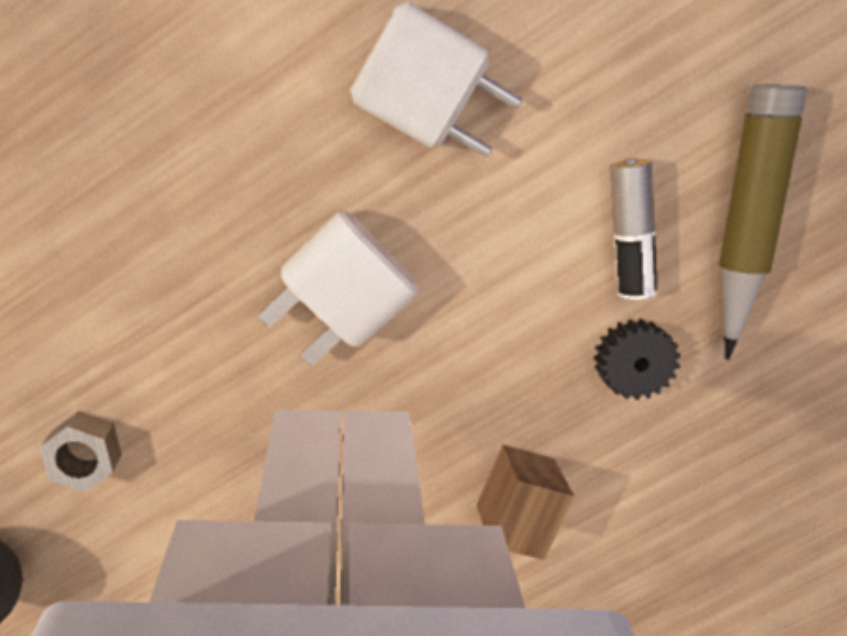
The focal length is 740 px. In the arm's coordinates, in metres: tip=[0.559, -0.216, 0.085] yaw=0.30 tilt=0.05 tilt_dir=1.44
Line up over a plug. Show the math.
Plug: at (343, 285)
Where the gripper would land: (338, 295)
Error right in the image ≈ 0.001 m
Error up in the image ≈ 0.004 m
Image right, in the arm's axes = (cos(yaw), sin(yaw)) = (cos(0.30), sin(0.30)) = (0.955, 0.296)
Image up, in the arm's axes = (-sin(yaw), cos(yaw)) = (-0.296, 0.955)
Move = error right · image right + error up · image up = 0.001 · (0.955, 0.296) + 0.004 · (-0.296, 0.955) = (0.000, 0.004) m
Goal = tip + move = (0.559, -0.216) + (0.000, 0.004) = (0.559, -0.212) m
Distance to move = √(0.000² + 0.004²) = 0.004 m
Lined up before moving (within 0.02 m)? 0.004 < 0.02, so yes
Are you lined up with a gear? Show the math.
Gear: at (636, 360)
Where the gripper would land: (338, 295)
Error right in the image ≈ 0.120 m
Error up in the image ≈ -0.032 m
Image right, in the arm's axes = (cos(yaw), sin(yaw)) = (cos(0.30), sin(0.30)) = (0.955, 0.296)
Image up, in the arm's axes = (-sin(yaw), cos(yaw)) = (-0.296, 0.955)
Move = error right · image right + error up · image up = 0.120 · (0.955, 0.296) + (-0.032) · (-0.296, 0.955) = (0.124, 0.005) m
Goal = tip + move = (0.559, -0.216) + (0.124, 0.005) = (0.683, -0.211) m
Distance to move = √(0.124² + 0.005²) = 0.124 m
Lined up (within 0.02 m)? 0.124 ≥ 0.02, so no
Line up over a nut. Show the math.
Nut: at (73, 464)
Where the gripper would land: (338, 295)
Error right in the image ≈ -0.106 m
Error up in the image ≈ -0.079 m
Image right, in the arm's axes = (cos(yaw), sin(yaw)) = (cos(0.30), sin(0.30)) = (0.955, 0.296)
Image up, in the arm's axes = (-sin(yaw), cos(yaw)) = (-0.296, 0.955)
Move = error right · image right + error up · image up = -0.106 · (0.955, 0.296) + (-0.079) · (-0.296, 0.955) = (-0.078, -0.107) m
Goal = tip + move = (0.559, -0.216) + (-0.078, -0.107) = (0.481, -0.323) m
Distance to move = √((-0.078)² + (-0.107)²) = 0.132 m
Lined up before moving (within 0.02 m)? 0.132 ≥ 0.02, so no
